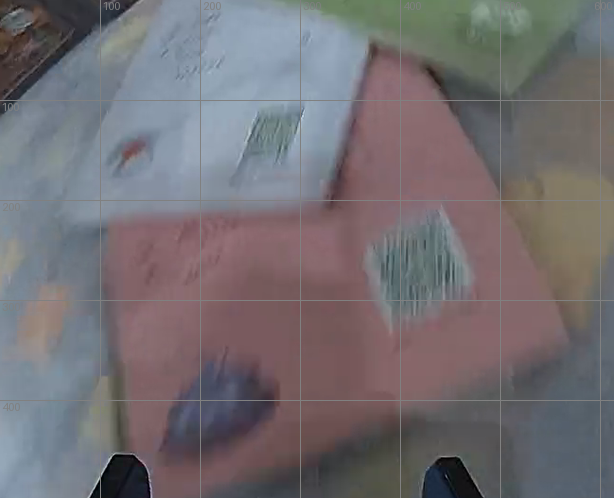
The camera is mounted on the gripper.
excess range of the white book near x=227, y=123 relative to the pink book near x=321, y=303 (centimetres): 5
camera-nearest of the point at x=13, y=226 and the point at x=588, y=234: point at x=588, y=234
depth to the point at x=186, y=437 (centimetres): 21
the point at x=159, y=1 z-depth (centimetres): 37
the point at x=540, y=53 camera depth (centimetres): 18
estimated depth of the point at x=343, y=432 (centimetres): 18
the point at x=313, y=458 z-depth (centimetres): 18
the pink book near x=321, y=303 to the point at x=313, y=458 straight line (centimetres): 5
